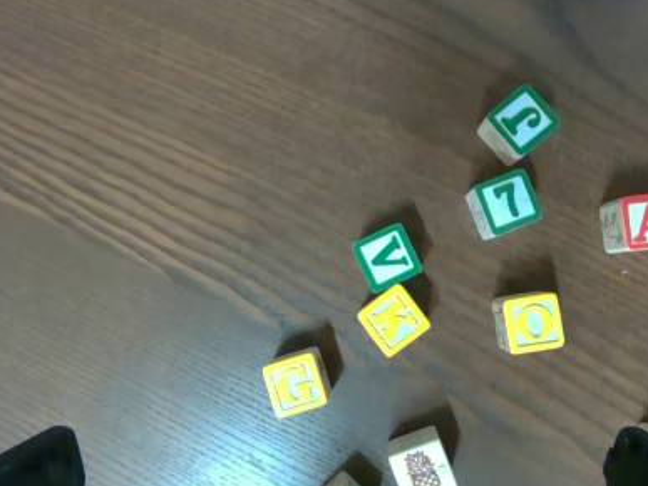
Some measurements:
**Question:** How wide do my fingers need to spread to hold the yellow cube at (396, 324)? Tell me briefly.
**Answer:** Somewhere near 2.9 cm.

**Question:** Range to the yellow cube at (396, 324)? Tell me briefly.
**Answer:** 29.9 cm from the camera.

